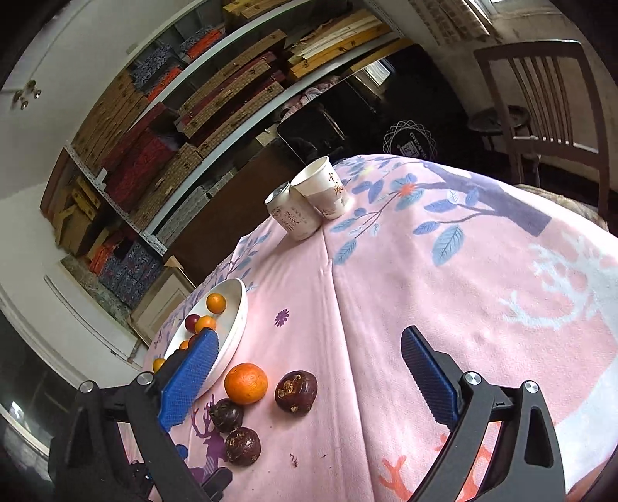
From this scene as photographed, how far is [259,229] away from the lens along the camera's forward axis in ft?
2.001

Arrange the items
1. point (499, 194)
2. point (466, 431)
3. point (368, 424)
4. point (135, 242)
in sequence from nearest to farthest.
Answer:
1. point (466, 431)
2. point (368, 424)
3. point (499, 194)
4. point (135, 242)

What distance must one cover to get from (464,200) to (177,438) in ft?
1.592

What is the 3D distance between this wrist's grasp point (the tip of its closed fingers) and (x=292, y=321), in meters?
0.151

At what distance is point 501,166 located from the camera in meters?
0.782

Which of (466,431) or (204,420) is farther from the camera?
(204,420)

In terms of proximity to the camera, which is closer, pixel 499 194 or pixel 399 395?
pixel 399 395

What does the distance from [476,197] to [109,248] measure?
184.8 cm

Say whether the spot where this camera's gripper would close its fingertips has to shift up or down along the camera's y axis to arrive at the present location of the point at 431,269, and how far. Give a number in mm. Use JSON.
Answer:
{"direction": "up", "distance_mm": 31}

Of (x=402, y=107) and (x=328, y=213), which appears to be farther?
(x=402, y=107)

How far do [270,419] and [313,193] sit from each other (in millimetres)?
301

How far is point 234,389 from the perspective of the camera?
200 mm

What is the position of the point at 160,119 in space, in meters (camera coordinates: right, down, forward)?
(-0.748, -0.716, 0.850)

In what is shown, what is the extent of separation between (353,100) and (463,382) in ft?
3.847

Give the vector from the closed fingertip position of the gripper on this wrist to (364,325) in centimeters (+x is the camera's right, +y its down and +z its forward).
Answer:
(4.6, 1.8, 7.0)

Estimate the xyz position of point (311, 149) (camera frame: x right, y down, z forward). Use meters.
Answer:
(0.005, -0.515, 0.993)

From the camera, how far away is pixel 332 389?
176mm

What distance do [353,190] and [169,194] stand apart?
1.063 meters

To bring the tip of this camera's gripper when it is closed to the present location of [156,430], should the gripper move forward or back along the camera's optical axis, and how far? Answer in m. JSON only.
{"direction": "back", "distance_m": 0.087}

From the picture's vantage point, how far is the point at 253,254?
0.516 metres

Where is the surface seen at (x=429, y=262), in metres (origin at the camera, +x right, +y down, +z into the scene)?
(0.103, -0.001, 0.189)

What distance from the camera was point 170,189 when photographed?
1034 mm

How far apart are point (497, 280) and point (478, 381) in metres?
0.109

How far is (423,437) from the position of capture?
0.104 metres

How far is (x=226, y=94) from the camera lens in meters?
0.873

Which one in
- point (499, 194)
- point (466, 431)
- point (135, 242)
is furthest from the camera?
point (135, 242)

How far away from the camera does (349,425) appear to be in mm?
142
